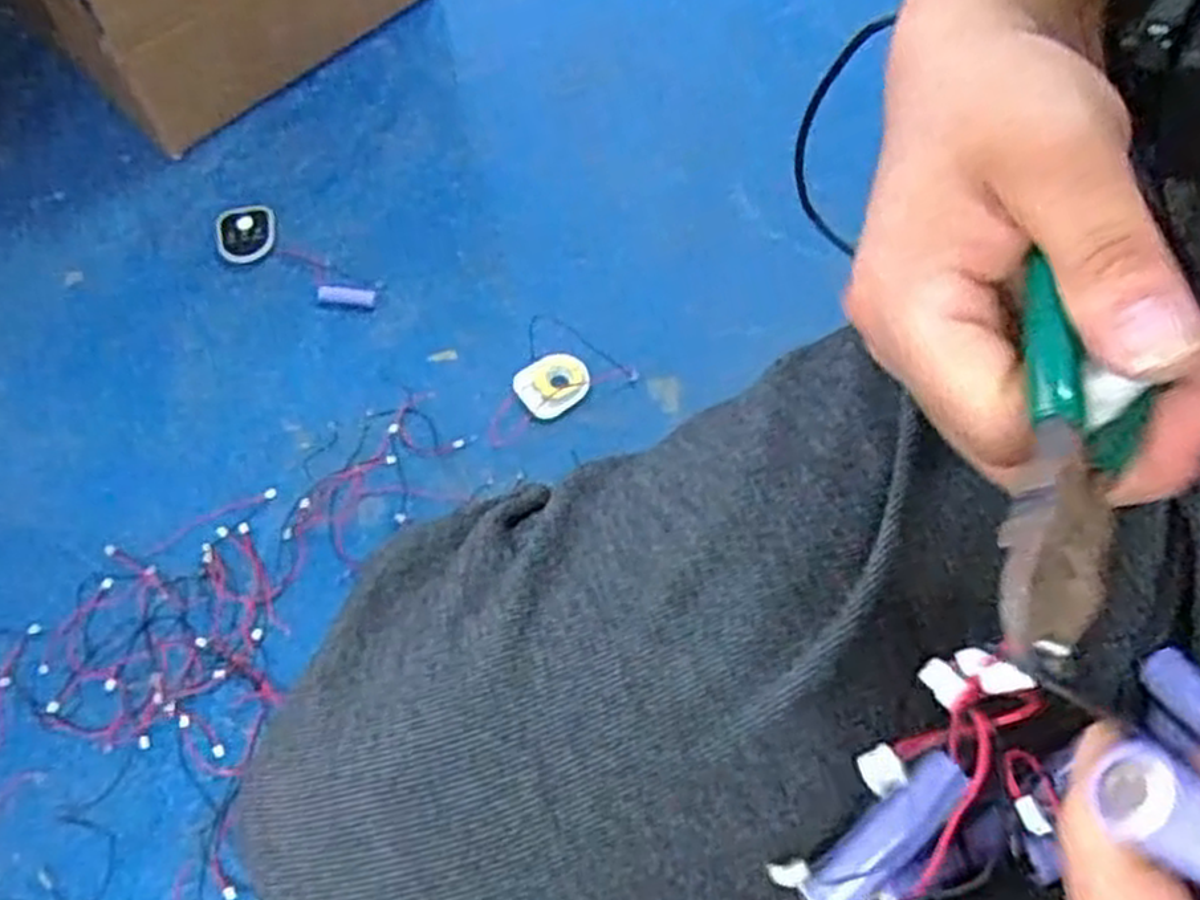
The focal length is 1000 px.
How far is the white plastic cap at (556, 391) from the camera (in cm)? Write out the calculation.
Edge pixels: (522, 406), (585, 363)
True size ~ 6.2 cm
Apparent size = sqrt((585 - 522)**2 + (406 - 363)**2) = 76 px
Distance from the camera = focal length * true size / apparent size = 1000 * 6.2 / 76 = 81.6 cm
